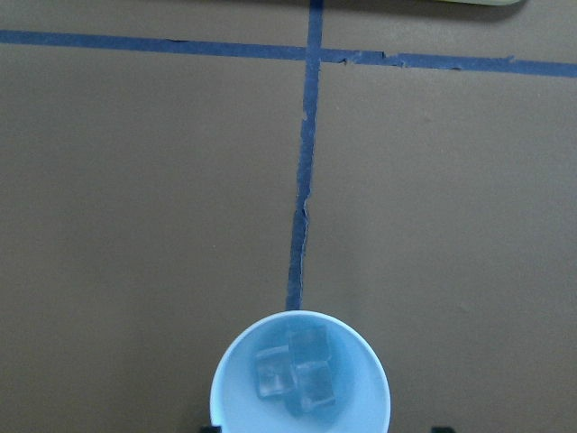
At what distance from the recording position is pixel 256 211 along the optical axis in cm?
27.1

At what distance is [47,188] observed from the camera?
0.904ft

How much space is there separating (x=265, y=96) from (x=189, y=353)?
174 millimetres

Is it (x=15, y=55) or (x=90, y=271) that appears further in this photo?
(x=15, y=55)

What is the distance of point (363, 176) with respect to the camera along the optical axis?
273 mm

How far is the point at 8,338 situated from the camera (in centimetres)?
26.3

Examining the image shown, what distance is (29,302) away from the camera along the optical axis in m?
0.266

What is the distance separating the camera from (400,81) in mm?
281

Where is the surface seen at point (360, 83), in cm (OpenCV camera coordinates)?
(4.8, -8.9, 28.1)

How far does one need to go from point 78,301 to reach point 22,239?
5.7cm

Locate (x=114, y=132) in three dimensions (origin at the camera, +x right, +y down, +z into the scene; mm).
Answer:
(-117, -56, 280)

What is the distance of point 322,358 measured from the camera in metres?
0.250

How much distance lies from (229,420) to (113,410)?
103mm

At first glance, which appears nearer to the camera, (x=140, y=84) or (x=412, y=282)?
(x=412, y=282)

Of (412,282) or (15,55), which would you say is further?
(15,55)

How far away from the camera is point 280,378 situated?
0.811 feet

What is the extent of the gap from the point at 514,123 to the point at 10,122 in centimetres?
33.8
